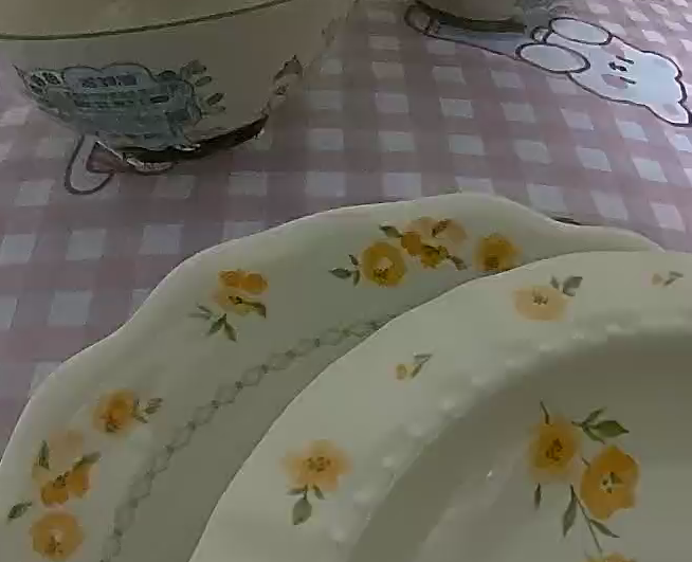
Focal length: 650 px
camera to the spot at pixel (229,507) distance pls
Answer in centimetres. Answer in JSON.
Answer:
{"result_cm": 11}
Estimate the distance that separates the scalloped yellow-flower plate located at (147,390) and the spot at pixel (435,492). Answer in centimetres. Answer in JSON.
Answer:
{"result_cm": 6}
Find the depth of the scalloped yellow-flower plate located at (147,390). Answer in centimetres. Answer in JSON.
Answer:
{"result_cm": 13}
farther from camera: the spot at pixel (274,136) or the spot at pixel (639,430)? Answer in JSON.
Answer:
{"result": "spot at pixel (274,136)"}
